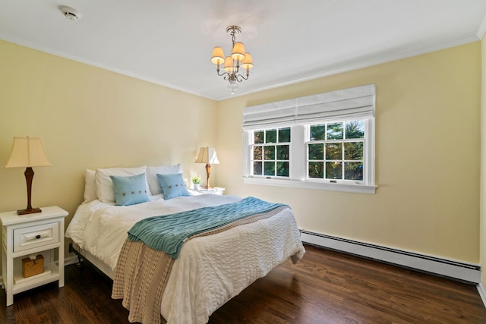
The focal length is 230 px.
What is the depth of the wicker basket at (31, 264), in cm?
220.3
